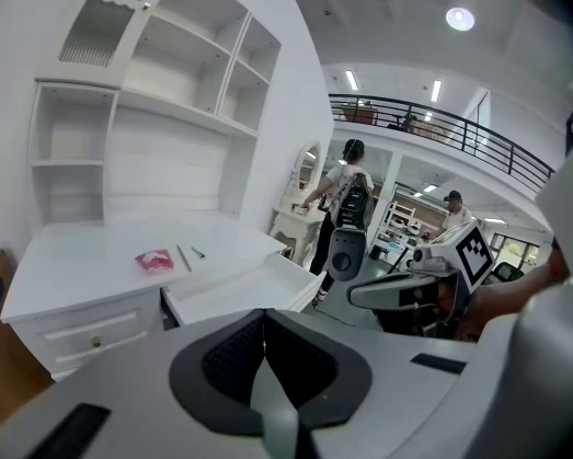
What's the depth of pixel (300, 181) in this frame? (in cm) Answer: 202.6 cm.
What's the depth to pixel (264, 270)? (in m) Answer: Roughly 0.802 m from the viewpoint.
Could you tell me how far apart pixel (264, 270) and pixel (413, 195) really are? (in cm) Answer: Somewhere around 545.8 cm.
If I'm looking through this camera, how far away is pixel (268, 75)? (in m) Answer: Around 0.750 m.
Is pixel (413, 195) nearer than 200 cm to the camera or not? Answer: no
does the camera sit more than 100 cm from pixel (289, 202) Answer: yes
